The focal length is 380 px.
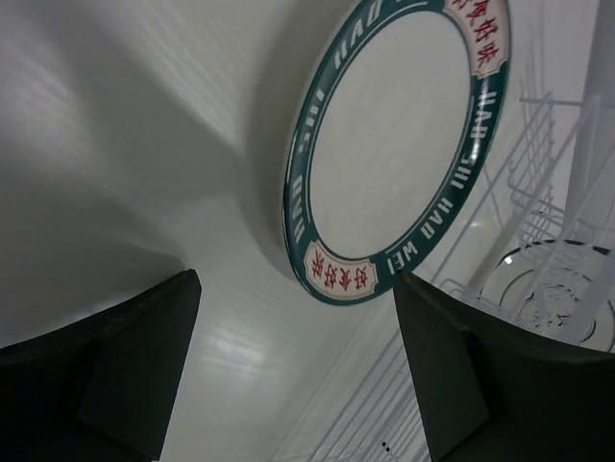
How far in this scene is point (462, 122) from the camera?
0.237m

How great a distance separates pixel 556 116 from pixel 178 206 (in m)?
0.400

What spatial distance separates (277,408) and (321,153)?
0.170 meters

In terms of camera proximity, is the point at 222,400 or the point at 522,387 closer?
the point at 522,387

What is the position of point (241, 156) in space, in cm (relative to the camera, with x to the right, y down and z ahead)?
(-2.5, -2.7, 13.7)

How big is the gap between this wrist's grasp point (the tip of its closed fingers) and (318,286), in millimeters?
42

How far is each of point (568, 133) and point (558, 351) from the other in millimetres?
466

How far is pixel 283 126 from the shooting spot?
0.144 meters

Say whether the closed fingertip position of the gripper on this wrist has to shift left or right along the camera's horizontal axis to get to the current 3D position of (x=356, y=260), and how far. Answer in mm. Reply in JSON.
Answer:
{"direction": "right", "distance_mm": 33}

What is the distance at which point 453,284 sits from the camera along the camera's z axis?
0.381m

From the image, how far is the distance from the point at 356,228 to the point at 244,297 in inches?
2.87

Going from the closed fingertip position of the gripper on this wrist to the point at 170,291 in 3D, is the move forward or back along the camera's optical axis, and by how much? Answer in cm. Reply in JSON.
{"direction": "back", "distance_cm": 2.8}

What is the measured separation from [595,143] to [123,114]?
628 mm

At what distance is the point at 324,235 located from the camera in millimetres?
189

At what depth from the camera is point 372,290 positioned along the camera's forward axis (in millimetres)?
232

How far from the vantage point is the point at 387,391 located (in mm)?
390

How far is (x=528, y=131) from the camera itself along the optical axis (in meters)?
0.341

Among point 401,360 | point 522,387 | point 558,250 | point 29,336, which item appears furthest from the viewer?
point 558,250

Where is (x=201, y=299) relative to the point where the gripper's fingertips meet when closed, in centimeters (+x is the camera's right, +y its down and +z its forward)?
(-3.8, 1.0, 0.5)

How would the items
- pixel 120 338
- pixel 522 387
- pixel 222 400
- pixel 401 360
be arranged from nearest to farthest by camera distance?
pixel 522 387 → pixel 120 338 → pixel 222 400 → pixel 401 360

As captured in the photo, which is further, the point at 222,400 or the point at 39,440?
the point at 222,400

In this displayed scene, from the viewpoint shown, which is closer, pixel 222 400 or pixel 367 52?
pixel 367 52

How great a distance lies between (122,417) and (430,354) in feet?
0.268

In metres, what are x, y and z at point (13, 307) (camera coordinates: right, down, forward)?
(-0.085, 0.022, 0.106)

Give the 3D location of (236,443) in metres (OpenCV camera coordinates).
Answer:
(-0.045, 0.128, 0.226)

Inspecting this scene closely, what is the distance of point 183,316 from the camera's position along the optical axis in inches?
5.21

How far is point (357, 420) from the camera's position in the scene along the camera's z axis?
365 millimetres
